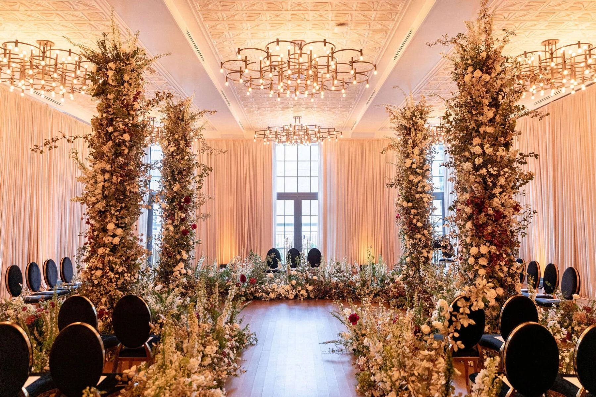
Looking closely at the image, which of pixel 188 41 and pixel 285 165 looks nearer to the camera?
pixel 188 41

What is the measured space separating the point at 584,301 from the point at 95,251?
8.33 meters

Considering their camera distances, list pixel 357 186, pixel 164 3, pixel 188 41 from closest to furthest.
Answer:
pixel 164 3 → pixel 188 41 → pixel 357 186

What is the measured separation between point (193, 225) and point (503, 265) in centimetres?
490

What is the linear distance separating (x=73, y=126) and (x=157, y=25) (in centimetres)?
548

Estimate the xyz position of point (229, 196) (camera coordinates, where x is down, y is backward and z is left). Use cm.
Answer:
(-6, -1205, 210)

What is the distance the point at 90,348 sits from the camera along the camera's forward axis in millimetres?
2703

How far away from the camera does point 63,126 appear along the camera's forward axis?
8859mm

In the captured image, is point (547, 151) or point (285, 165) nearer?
point (547, 151)

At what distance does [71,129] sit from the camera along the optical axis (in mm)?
9172

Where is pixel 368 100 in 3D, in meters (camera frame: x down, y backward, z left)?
(-2.23, -8.96, -1.60)

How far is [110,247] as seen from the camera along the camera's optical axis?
14.5 ft

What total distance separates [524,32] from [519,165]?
4517 mm

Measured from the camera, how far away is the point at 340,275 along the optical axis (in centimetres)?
880

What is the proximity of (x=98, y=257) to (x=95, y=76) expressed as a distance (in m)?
2.05

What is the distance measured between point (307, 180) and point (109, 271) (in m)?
8.71

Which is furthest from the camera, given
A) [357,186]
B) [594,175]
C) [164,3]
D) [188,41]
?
[357,186]

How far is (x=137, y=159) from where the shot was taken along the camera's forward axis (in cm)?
468

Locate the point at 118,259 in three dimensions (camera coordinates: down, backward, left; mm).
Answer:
(688, -4438, 2028)

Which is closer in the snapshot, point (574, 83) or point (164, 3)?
point (164, 3)

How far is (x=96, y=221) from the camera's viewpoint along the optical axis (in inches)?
175

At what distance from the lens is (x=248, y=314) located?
7.25 m

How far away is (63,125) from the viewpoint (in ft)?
29.0
